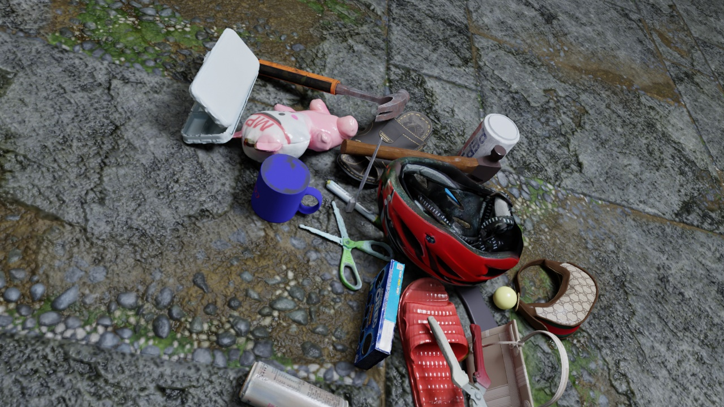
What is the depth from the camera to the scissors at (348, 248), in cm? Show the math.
Edge pixels: (303, 224), (354, 290)
Real span across the view ≈ 14.1 cm
Span in pixels = sqrt((354 - 303)^2 + (290 - 224)^2) = 83 px
Focal length ≈ 520 px
Depth = focal length * real span / span in pixels = 520 * 14.1 / 83 = 88.3 cm
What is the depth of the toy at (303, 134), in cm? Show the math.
Edge pixels: (232, 137), (357, 121)
Real span across the view ≈ 22.2 cm
Span in pixels = sqrt((357 - 232)^2 + (137 - 121)^2) = 126 px
Depth = focal length * real span / span in pixels = 520 * 22.2 / 126 = 91.6 cm
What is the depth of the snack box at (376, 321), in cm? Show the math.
Edge pixels: (391, 259), (370, 368)
Real span across the view ≈ 16.7 cm
Span in pixels = sqrt((391 - 370)^2 + (368 - 259)^2) = 111 px
Depth = focal length * real span / span in pixels = 520 * 16.7 / 111 = 78.2 cm
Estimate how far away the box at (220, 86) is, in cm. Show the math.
Edge pixels: (234, 31), (189, 144)
Real span across the view ≈ 20.9 cm
Span in pixels = sqrt((234 - 189)^2 + (144 - 31)^2) = 122 px
Depth = focal length * real span / span in pixels = 520 * 20.9 / 122 = 89.1 cm
